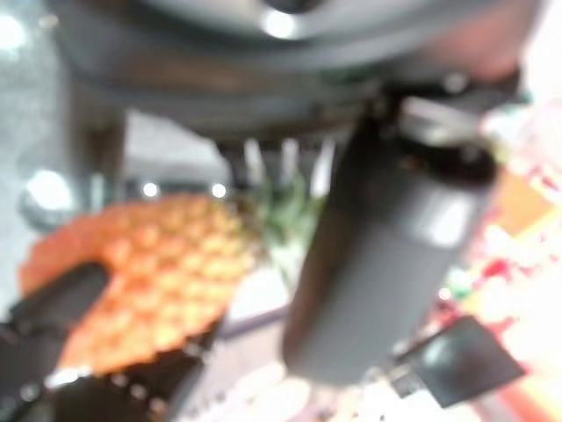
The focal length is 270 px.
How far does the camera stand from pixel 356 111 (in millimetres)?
61

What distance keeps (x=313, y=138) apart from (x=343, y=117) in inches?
0.59

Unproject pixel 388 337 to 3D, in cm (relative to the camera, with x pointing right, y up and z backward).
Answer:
(2.4, -2.9, -6.6)

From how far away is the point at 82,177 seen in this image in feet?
0.63

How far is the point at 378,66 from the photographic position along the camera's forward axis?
0.153 ft

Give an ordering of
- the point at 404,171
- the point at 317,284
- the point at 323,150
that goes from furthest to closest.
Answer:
the point at 323,150
the point at 317,284
the point at 404,171

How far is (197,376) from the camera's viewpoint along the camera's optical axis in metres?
0.19

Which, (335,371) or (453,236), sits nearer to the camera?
(453,236)

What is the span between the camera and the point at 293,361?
0.09m

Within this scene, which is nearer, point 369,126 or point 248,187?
point 369,126

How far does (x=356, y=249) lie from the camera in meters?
0.06

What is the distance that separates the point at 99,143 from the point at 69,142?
16 millimetres

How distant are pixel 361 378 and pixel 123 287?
0.451 ft

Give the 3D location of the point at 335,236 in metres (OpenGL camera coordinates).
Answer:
(0.010, -0.003, -0.063)

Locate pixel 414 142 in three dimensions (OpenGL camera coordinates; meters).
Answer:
(0.023, 0.015, -0.051)

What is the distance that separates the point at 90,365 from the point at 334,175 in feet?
0.57

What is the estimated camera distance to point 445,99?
49 millimetres

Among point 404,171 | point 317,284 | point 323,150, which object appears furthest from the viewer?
point 323,150

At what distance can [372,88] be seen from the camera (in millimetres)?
52

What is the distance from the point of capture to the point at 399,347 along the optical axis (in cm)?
7.1

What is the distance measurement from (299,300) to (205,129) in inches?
2.14

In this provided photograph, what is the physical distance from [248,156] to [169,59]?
107mm

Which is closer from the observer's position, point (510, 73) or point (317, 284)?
point (510, 73)
